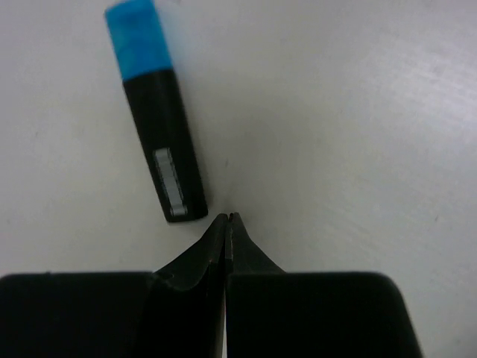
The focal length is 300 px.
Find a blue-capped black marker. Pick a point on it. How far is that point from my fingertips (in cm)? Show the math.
Where the fingertips would meet: at (229, 219), depth ≈ 14.9 cm
Blue-capped black marker: at (150, 81), depth ≈ 13.1 cm
Forward = object depth - fingertip depth = 13.1 - 14.9 = -1.8 cm
Right of the fingertips ≈ -3.5 cm
Down from the fingertips ≈ -6.4 cm
Distance = sqrt(forward^2 + right^2 + down^2) = sqrt((-1.8)^2 + (-3.5)^2 + (-6.4)^2) = 7.5 cm
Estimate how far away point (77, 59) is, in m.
0.156
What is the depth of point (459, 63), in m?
0.112
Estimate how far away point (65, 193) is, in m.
0.177
